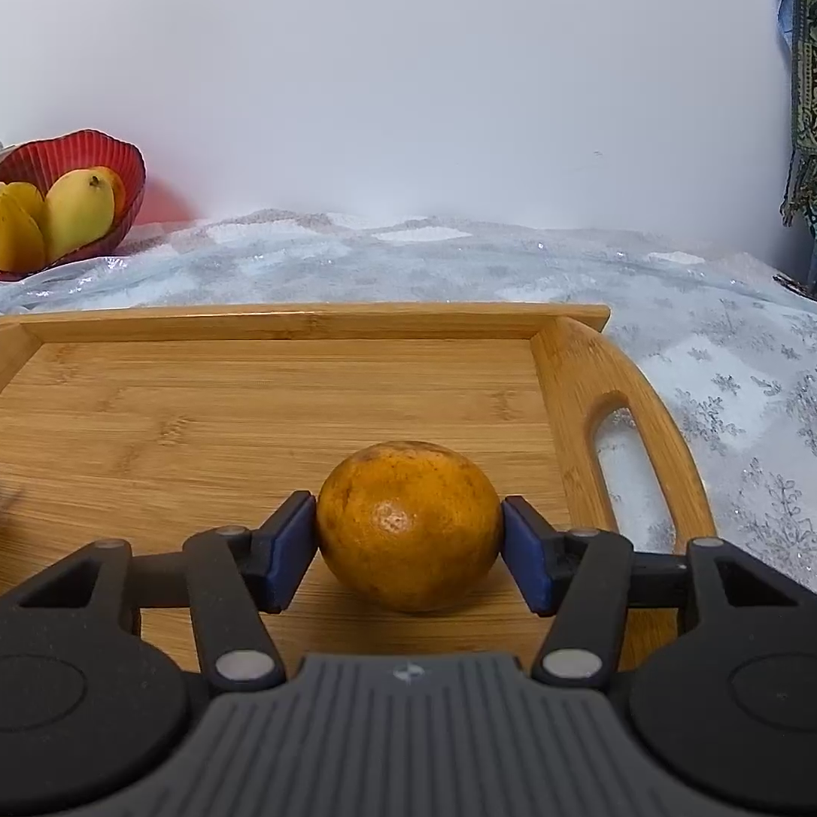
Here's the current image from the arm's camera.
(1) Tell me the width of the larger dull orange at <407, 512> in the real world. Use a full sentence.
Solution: A gripper closing on the larger dull orange at <407, 512> needs an opening of about 1.7 in.
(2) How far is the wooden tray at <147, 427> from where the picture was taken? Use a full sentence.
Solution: From the viewpoint of this photo, the wooden tray at <147, 427> is 9.3 in away.
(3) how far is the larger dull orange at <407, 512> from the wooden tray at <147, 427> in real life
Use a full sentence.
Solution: Measured in 3D, the distance from the wooden tray at <147, 427> to the larger dull orange at <407, 512> is 6.5 in.
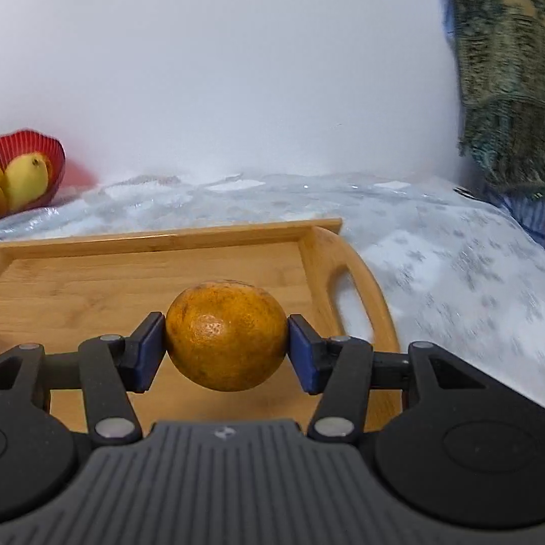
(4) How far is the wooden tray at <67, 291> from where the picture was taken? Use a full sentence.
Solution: From the viewpoint of this photo, the wooden tray at <67, 291> is 11.9 in away.
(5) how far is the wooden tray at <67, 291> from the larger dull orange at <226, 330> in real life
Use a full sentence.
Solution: Measured in 3D, the distance from the larger dull orange at <226, 330> to the wooden tray at <67, 291> is 9.0 in.
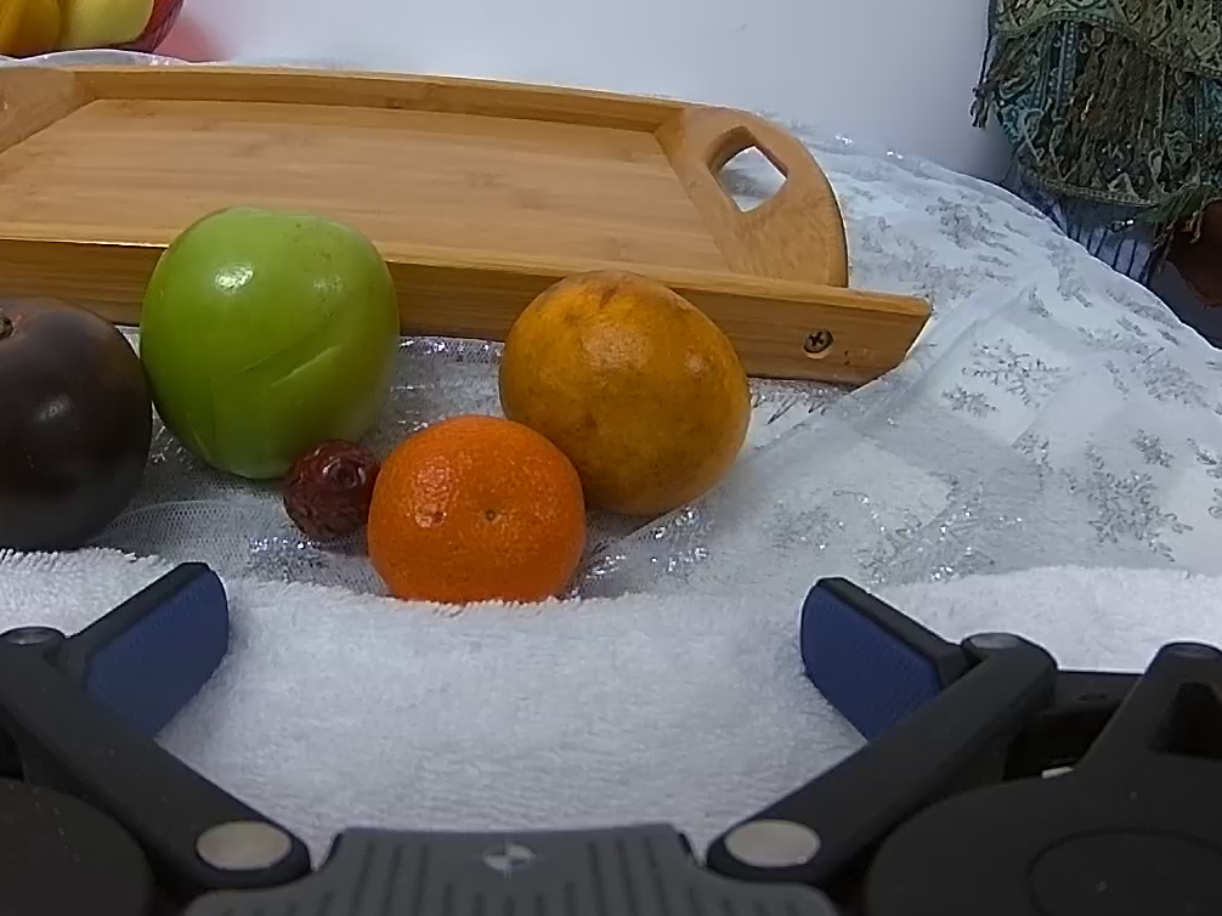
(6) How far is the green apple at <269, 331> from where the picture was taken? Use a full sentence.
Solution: From the viewpoint of this photo, the green apple at <269, 331> is 6.7 in away.
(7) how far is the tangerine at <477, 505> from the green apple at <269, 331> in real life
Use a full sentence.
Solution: Measured in 3D, the distance from the green apple at <269, 331> to the tangerine at <477, 505> is 2.1 in.
